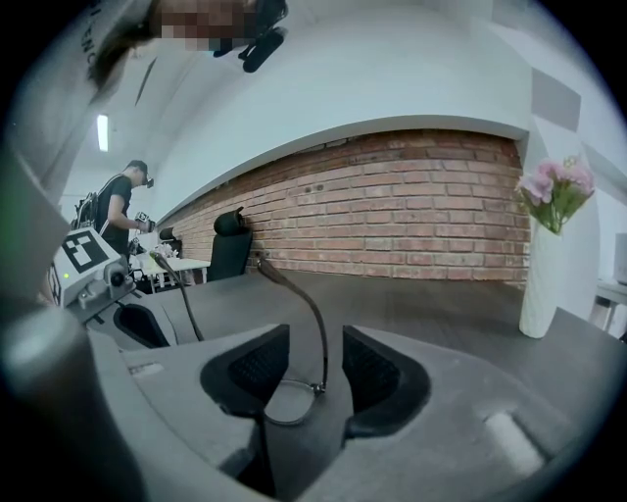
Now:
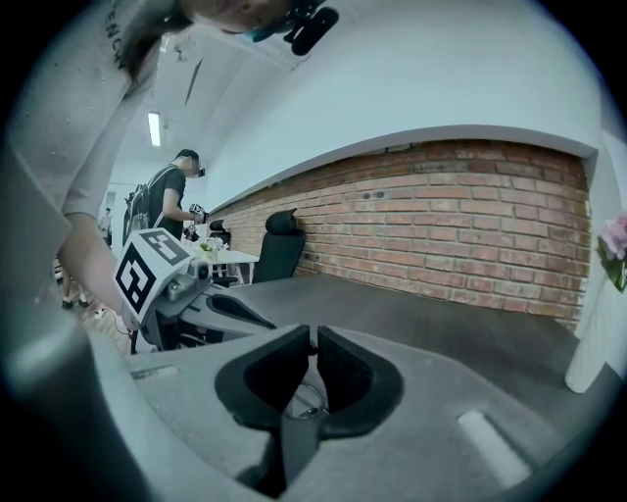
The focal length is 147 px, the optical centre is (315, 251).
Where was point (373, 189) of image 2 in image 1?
[313, 183]
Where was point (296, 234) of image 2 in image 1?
[243, 233]
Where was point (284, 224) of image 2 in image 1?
[232, 223]
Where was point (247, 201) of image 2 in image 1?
[196, 205]
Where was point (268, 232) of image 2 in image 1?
[217, 234]
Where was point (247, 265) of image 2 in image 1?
[199, 271]
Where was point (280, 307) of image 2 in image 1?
[224, 299]
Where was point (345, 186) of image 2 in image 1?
[287, 182]
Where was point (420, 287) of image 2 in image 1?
[364, 268]
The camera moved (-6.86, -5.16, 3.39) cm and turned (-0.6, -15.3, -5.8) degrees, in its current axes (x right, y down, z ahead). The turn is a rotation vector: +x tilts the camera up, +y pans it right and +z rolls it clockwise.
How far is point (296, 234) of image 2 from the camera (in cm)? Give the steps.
In image 1: (243, 233)
Lens distortion: small
Without the rotation = (243, 233) rotated by (0.6, 15.3, 5.8) degrees = (289, 228)
Parallax in x = 289 - 296 = -7 px, too small to triangulate
Depth by eye: about 91.4 cm
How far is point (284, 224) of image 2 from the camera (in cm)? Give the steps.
In image 1: (232, 223)
Lens distortion: too large to triangulate
Depth by eye: about 94.3 cm
